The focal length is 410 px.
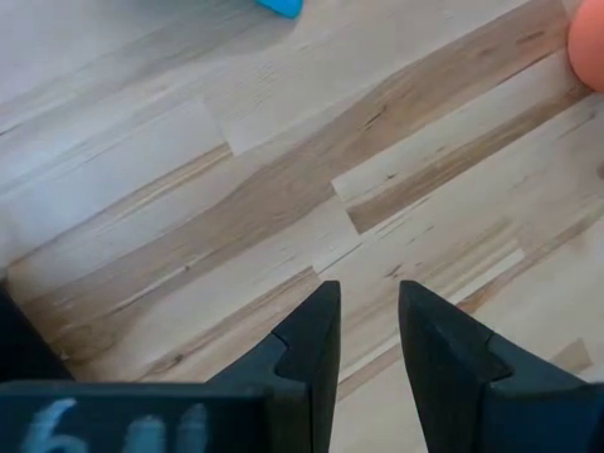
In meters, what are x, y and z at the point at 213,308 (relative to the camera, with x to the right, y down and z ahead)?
(-0.059, 0.055, 0.279)

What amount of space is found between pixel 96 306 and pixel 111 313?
0.010 m

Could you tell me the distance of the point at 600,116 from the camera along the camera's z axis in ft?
1.035

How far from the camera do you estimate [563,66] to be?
30.5cm

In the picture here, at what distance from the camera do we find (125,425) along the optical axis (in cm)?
3.8

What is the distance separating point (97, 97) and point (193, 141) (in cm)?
5.9

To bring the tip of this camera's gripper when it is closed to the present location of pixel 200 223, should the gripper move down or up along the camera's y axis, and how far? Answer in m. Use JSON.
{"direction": "up", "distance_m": 0.022}

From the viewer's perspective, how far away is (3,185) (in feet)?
0.825

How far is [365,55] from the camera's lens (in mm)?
279

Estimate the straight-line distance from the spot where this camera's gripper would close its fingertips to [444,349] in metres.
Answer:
0.038

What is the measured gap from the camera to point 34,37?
0.808 feet

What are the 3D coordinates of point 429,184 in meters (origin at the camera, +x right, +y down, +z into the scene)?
(0.095, -0.031, 0.296)

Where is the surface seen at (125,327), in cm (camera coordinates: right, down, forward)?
(-11.3, 6.5, 27.1)

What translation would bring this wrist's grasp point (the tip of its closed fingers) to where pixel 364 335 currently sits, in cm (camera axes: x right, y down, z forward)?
(2.7, 6.1, 19.2)

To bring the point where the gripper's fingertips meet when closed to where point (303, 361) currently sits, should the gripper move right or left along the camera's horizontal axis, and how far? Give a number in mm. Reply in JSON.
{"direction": "left", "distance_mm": 19}

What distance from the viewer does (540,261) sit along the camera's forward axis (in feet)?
1.048

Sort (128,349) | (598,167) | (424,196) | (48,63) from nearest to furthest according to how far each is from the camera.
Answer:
1. (48,63)
2. (128,349)
3. (424,196)
4. (598,167)

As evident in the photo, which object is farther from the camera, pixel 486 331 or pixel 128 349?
pixel 128 349

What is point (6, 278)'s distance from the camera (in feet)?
0.843

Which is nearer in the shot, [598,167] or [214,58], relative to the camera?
[214,58]

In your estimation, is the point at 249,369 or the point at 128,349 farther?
the point at 128,349

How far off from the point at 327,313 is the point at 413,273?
0.232 metres

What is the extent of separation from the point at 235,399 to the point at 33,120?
27.3 centimetres

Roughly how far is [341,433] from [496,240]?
19.1cm

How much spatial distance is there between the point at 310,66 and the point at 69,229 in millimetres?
183

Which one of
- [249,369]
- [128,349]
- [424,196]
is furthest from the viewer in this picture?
[424,196]

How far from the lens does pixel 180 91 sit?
262 millimetres
